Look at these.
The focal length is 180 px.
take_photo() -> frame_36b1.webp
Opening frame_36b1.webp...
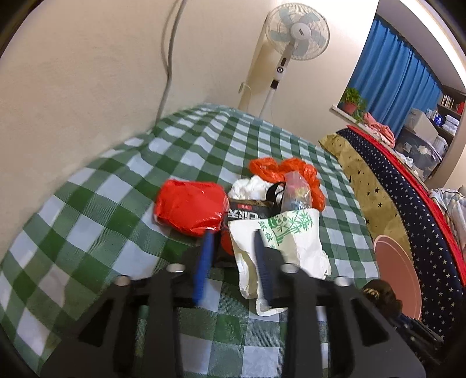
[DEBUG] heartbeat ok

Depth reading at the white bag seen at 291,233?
Around 16.7 cm
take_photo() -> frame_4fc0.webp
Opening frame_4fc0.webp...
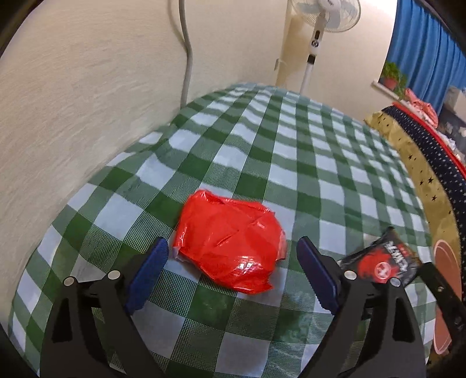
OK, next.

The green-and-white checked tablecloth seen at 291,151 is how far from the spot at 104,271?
Around 24.1 cm
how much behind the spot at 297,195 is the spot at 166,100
Around 4.9 cm
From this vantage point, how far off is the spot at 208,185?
Around 16.4 cm
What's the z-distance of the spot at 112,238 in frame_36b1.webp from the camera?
Around 12.6 cm
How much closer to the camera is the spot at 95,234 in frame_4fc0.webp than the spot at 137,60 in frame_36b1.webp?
7.6 cm
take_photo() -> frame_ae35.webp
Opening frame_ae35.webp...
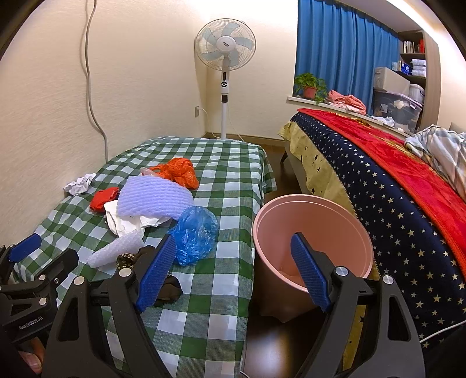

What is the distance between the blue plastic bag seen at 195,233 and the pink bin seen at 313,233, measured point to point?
Around 31.6 cm
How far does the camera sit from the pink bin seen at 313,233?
Around 41.8 cm
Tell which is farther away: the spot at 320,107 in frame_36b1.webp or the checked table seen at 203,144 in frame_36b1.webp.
The spot at 320,107 in frame_36b1.webp
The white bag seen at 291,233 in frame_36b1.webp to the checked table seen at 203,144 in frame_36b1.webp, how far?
Around 20.8 cm
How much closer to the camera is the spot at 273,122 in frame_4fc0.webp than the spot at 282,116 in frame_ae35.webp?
122.0 cm
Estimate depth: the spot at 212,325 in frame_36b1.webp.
Around 11.2 cm
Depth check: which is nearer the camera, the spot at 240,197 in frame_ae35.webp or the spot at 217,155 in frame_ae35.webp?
The spot at 240,197 in frame_ae35.webp
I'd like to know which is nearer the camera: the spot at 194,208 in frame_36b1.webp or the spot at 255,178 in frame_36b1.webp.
The spot at 194,208 in frame_36b1.webp
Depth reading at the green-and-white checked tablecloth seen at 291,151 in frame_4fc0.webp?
Around 22.8 cm
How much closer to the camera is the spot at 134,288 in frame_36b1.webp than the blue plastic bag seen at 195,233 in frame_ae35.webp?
18.1 cm
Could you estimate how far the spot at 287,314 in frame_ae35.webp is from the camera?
Around 33.2 cm
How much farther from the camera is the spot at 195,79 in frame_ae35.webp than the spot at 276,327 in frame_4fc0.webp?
104.5 cm
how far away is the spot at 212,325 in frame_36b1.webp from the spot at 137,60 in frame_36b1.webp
Around 31.8 cm
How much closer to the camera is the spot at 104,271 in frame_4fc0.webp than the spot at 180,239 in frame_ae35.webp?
14.6 cm
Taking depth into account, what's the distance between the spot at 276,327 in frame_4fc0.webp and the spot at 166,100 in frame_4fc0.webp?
Around 28.5 cm
